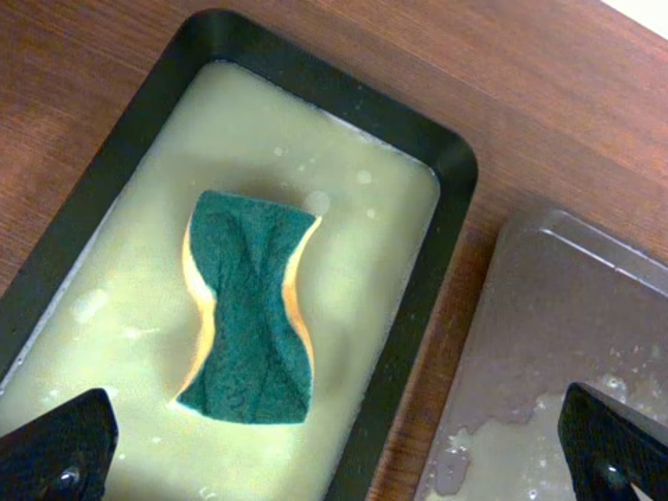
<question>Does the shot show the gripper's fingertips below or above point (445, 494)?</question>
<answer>Above.</answer>
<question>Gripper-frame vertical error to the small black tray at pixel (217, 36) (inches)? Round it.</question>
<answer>3 in up.</answer>
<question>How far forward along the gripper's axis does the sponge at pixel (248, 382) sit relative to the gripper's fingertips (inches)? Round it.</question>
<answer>4 in forward.</answer>
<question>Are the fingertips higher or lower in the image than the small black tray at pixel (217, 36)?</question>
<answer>Lower.</answer>
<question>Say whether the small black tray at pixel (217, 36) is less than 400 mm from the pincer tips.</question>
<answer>Yes</answer>
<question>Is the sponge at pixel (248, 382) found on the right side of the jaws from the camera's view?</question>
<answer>No</answer>
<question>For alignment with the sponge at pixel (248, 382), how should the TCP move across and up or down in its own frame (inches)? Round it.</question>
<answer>2 in left; 3 in down.</answer>
